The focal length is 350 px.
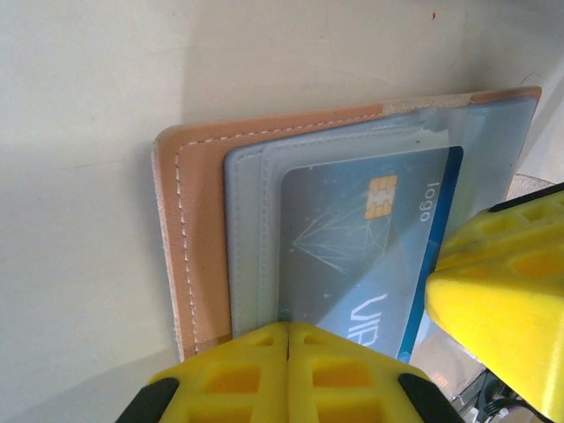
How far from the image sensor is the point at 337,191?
0.275 ft

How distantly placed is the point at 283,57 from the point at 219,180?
0.097 ft

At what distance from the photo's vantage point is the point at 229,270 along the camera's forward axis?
0.075 meters

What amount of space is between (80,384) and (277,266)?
4.7cm

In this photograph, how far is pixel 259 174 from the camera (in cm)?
7.1

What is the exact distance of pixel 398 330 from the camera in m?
0.126

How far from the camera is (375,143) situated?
85 mm

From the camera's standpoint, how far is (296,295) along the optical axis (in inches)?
3.50

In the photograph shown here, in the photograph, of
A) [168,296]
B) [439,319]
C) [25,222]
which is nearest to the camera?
[25,222]

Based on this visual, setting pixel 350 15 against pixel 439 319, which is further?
pixel 439 319

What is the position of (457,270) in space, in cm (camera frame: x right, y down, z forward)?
(5.0, 1.7, 9.7)

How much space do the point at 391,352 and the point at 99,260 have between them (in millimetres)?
109

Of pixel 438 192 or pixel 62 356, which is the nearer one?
pixel 62 356

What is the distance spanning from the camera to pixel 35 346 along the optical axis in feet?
0.204

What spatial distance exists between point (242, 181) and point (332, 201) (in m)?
0.025

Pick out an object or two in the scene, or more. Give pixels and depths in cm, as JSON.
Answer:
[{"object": "metallic gold chip", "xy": [381, 196], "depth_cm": 9.4}, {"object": "light blue credit card", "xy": [353, 248], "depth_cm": 9.5}, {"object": "tan folding card holder", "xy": [199, 238], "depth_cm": 7.0}]

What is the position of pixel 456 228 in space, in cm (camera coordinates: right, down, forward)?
(6.2, 0.6, 12.2)

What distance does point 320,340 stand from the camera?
0.261 ft
